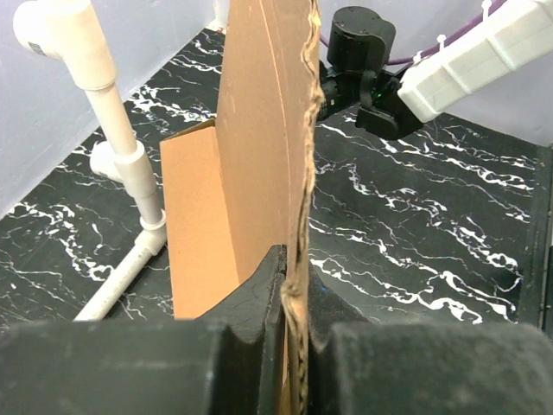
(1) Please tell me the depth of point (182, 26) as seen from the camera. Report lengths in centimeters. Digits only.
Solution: 74.5
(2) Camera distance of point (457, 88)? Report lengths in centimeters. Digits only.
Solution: 38.7
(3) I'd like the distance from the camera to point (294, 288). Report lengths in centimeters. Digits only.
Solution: 9.4
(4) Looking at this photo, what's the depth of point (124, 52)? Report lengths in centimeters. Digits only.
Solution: 64.2
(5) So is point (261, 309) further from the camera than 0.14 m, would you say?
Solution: No.
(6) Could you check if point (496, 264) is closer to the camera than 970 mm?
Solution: Yes.
